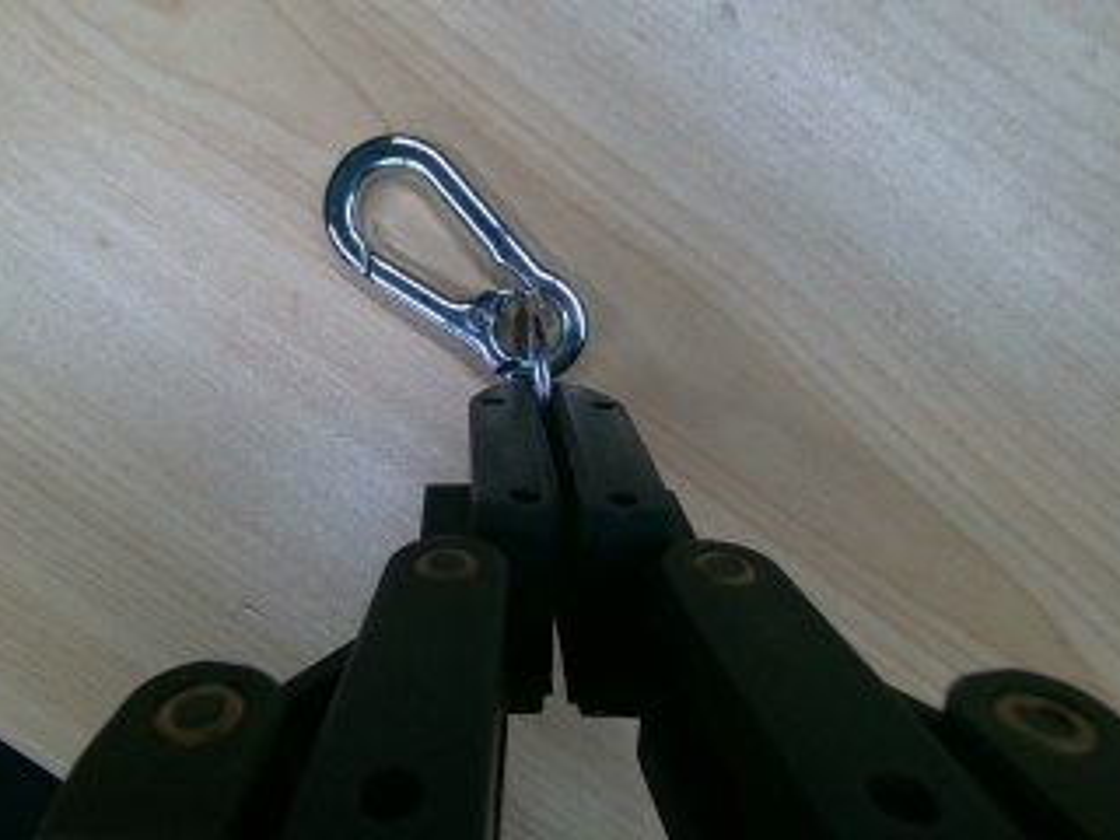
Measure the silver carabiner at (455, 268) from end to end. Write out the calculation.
Real size ≈ 4.9 cm
Opposite edges: (345, 158), (558, 371)
Apparent size = √((558 − 345)² + (371 − 158)²) = 301 px
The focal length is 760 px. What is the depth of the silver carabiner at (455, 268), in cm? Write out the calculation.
Depth = focal length × real size ÷ apparent size = 760 × 4.9 ÷ 301 = 12.4 cm
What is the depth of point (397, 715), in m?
0.054
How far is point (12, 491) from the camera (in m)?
0.138
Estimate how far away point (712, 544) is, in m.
0.077
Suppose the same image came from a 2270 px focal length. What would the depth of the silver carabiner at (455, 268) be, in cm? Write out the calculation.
Depth = focal length × real size ÷ apparent size = 2270 × 4.9 ÷ 301 = 37.0 cm
